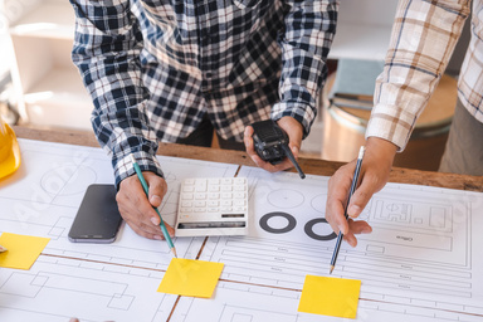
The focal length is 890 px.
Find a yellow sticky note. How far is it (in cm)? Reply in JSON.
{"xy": [191, 278], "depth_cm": 115.0}
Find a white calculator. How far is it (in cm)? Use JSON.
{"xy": [213, 206], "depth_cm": 125.9}
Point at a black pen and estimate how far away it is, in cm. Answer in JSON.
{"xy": [347, 204], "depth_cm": 121.3}
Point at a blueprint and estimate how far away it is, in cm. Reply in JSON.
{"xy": [383, 258], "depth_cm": 118.8}
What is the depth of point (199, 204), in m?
1.264
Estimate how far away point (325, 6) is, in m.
1.438
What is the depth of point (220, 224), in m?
1.230
